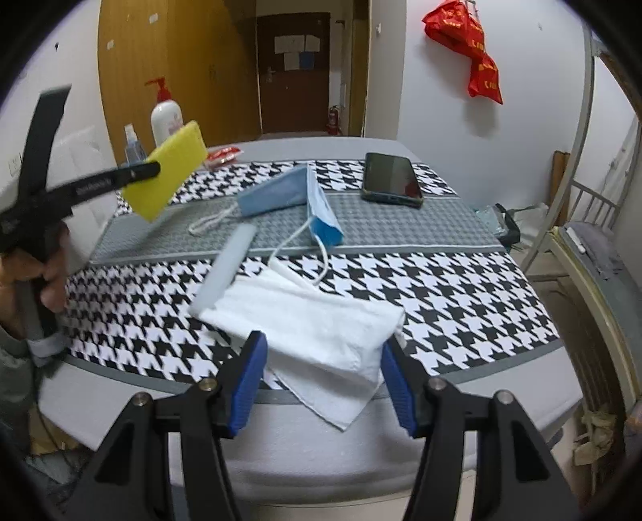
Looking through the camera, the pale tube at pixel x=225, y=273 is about 19 centimeters away.
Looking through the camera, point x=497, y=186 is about 132 centimeters away.
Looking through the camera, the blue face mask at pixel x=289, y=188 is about 26 centimeters away.
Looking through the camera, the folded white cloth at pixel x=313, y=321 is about 14 centimeters away.
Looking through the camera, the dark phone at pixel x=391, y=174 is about 32 centimeters away.
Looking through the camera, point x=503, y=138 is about 106 centimeters away.
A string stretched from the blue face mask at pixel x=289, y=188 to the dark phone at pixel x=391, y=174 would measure 16 centimeters.
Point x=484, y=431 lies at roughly 6 centimeters from the camera.
